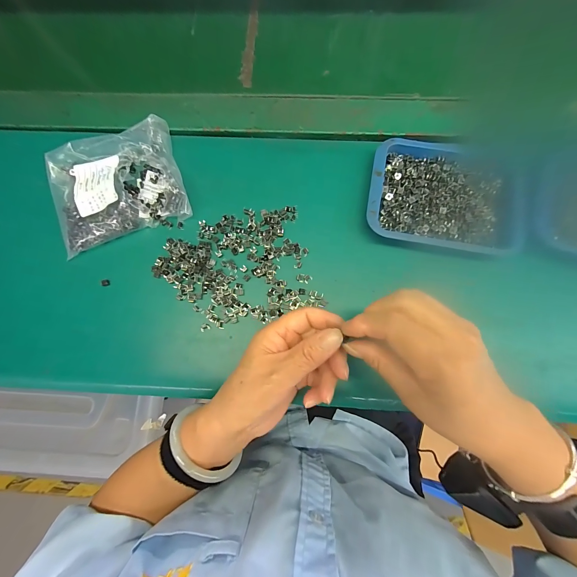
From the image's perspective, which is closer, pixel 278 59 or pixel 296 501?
pixel 296 501

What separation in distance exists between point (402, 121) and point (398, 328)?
27.9 cm

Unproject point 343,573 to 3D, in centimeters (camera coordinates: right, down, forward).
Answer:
(3.6, 18.9, 18.4)

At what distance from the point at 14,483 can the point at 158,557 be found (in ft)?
4.01

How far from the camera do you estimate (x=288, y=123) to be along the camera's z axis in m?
0.34

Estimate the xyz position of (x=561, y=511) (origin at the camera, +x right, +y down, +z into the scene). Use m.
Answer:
(0.179, 0.147, 0.183)

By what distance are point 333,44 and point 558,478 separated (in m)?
0.50

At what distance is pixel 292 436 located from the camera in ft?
1.26

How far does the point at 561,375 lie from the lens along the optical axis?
0.27 m

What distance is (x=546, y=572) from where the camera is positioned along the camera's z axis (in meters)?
0.21

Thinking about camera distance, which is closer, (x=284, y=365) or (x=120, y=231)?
(x=284, y=365)

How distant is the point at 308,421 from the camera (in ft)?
1.33

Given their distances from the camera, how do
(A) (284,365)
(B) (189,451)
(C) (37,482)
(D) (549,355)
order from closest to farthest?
(A) (284,365) → (B) (189,451) → (D) (549,355) → (C) (37,482)

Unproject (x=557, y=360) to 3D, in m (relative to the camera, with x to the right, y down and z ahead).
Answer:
(0.270, 0.073, 0.280)

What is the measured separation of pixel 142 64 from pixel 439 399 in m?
0.64

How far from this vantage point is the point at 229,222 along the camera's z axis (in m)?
0.31

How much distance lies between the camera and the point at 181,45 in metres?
0.46

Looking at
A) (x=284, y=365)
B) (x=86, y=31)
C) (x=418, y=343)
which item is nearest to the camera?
(x=418, y=343)

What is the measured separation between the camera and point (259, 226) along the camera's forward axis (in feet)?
1.02

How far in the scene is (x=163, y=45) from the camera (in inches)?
18.09

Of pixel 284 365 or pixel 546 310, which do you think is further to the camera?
pixel 546 310

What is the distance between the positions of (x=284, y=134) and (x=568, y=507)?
40.9cm

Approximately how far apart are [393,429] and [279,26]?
61.1 centimetres
